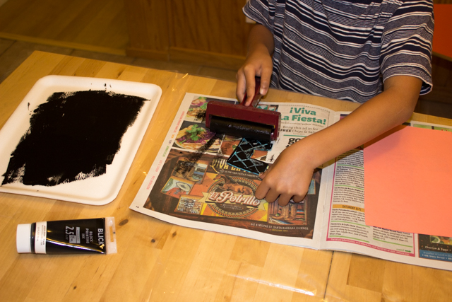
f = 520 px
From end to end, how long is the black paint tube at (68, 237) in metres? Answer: 0.138
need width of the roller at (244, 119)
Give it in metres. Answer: 0.123
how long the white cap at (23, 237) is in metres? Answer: 0.038
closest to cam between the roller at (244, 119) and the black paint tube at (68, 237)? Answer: black paint tube
